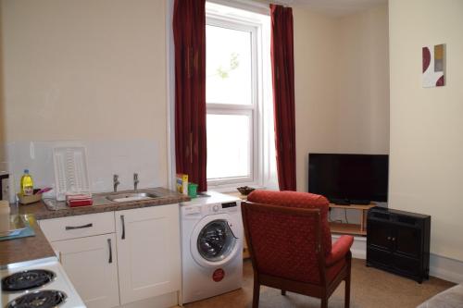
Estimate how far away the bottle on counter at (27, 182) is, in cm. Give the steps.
Opposite edges: (27, 169), (27, 195)
Actual span ≈ 18.7 cm
Span in the image = 195 - 169 = 26 px
Focal length ≈ 370 px
Depth = focal length × actual span / span in the image = 370 × 18.7 / 26 = 266.1 cm
